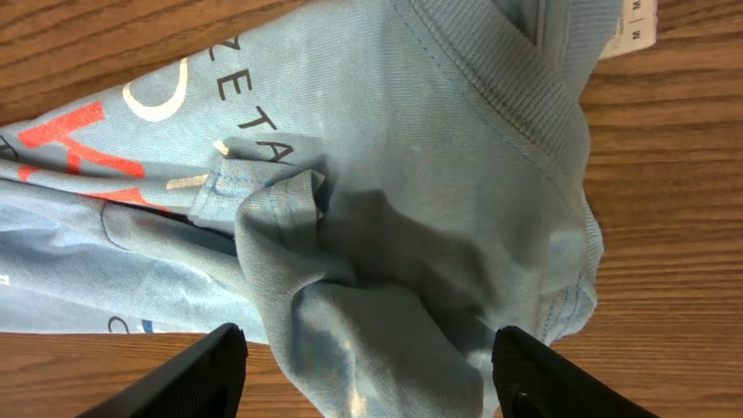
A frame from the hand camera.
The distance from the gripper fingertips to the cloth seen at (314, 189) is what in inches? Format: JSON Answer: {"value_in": 2.5}
